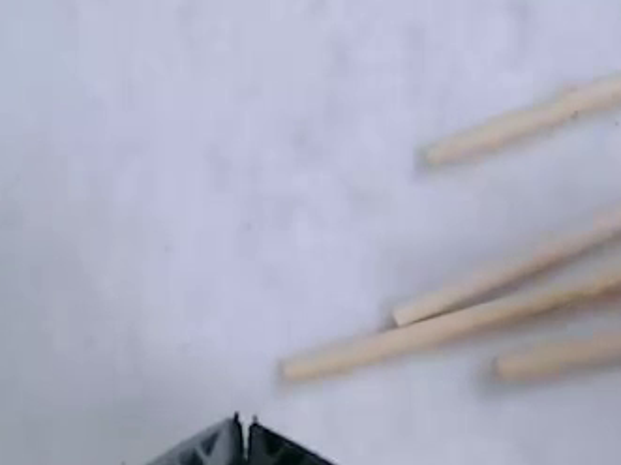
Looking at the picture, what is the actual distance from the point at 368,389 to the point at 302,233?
0.122 ft

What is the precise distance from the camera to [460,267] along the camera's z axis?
0.569 ft

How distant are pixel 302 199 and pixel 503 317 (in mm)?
51

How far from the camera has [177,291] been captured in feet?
0.618

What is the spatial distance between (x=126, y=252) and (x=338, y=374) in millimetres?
58

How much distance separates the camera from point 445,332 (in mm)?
167

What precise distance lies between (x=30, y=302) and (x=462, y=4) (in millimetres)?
119

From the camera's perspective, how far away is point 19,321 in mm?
197

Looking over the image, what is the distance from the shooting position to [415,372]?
169 millimetres

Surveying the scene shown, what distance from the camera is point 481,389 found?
0.535ft

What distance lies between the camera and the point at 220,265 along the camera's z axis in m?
0.188

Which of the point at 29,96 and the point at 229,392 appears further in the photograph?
the point at 29,96

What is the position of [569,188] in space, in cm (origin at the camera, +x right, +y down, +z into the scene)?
(5.2, -0.9, 17.2)

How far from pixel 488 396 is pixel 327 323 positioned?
3.6cm

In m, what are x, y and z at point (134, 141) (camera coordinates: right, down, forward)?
(-0.042, -0.022, 0.203)

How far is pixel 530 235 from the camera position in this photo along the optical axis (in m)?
0.172

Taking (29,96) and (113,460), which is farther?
(29,96)

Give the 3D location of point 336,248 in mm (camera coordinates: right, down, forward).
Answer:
(6, 3, 182)

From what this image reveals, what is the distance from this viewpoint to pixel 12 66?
219 mm

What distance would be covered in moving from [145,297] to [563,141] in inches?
3.77
